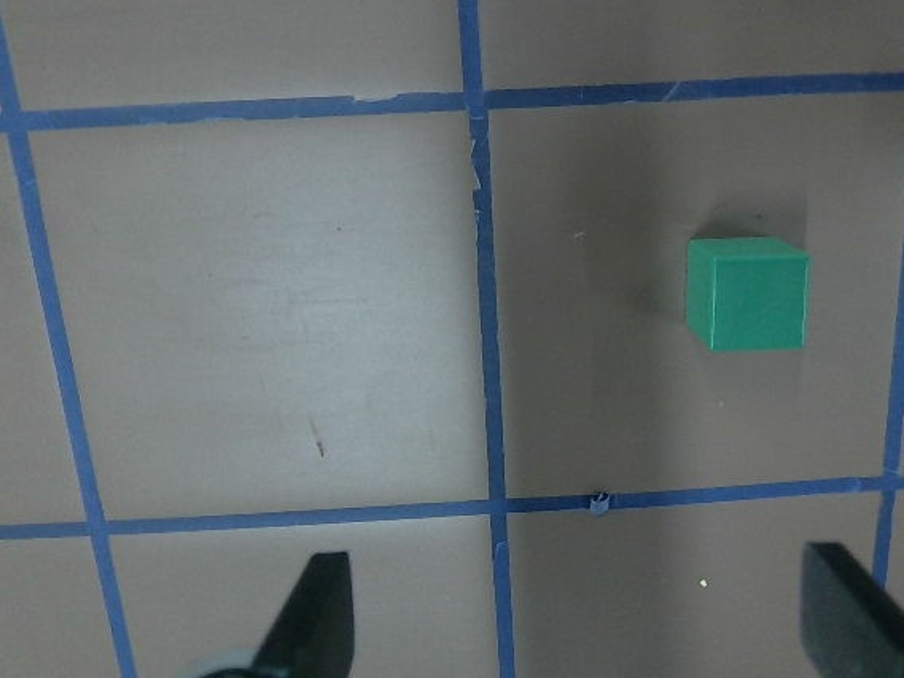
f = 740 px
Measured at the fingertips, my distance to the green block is 24.7 centimeters.
